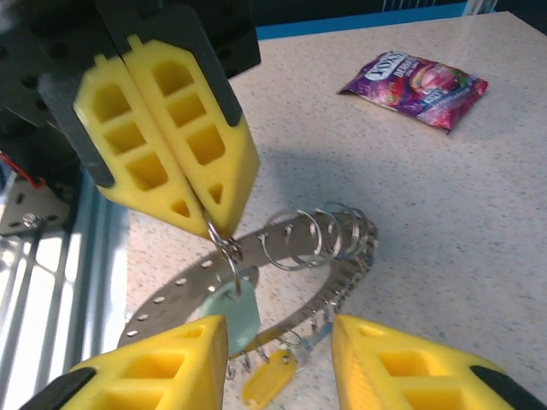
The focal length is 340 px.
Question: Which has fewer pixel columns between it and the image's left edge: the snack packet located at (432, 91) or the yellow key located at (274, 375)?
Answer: The yellow key

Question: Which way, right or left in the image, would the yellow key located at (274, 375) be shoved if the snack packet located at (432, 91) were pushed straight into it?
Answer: Left

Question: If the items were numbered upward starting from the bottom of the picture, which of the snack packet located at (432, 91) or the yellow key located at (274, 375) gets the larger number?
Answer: The snack packet

